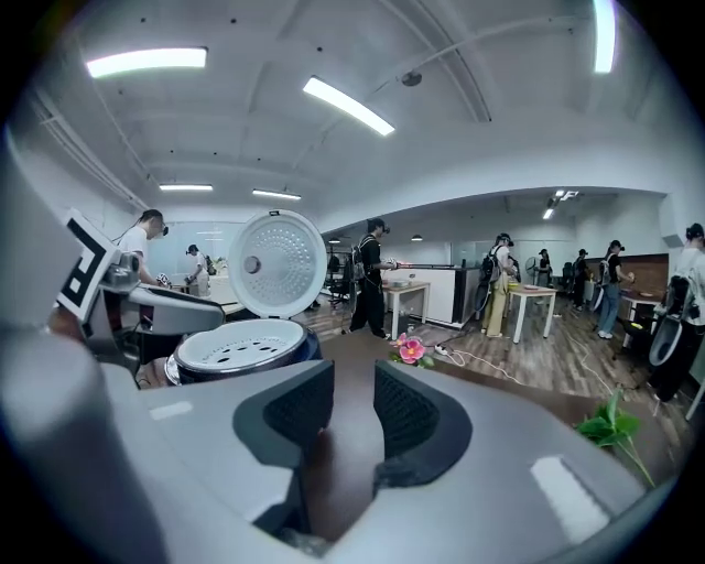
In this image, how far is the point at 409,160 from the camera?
8.919ft

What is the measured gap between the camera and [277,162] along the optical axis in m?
3.458

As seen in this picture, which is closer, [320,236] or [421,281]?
[320,236]

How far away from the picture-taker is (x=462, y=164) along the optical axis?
2.060 metres

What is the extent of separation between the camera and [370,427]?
28.6 centimetres

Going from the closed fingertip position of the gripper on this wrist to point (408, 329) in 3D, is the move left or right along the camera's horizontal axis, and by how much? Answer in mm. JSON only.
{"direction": "right", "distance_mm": 836}

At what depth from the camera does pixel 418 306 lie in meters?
2.869

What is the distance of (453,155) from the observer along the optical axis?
2.121 meters

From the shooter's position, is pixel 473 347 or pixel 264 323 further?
pixel 473 347

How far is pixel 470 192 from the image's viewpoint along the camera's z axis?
2.052 metres

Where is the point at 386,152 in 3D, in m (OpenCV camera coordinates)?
(0.645, -2.721, 3.021)

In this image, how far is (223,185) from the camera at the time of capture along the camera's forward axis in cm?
374.5

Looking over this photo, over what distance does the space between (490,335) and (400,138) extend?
3.852 meters

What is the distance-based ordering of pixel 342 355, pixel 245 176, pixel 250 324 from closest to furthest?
1. pixel 250 324
2. pixel 342 355
3. pixel 245 176

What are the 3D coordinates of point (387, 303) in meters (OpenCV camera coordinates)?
(0.668, 0.503, 3.486)

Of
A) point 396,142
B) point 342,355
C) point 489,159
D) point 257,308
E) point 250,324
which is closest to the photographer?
point 250,324

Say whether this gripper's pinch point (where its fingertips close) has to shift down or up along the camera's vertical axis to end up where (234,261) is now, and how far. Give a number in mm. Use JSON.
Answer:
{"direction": "up", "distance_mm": 101}

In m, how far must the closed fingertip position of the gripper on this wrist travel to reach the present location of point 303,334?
0.194

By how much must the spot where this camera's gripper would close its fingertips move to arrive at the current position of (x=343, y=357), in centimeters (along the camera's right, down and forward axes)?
(-4.0, 23.3, 47.2)

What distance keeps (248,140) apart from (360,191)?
9.171ft

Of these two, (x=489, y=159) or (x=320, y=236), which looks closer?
(x=320, y=236)

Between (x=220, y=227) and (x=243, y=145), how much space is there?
2336mm

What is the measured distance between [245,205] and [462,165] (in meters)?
5.396

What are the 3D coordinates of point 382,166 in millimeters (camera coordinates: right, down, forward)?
(585, -2455, 3189)

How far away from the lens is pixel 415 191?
2.767 meters

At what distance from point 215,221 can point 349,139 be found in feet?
13.541

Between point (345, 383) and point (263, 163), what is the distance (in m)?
4.976
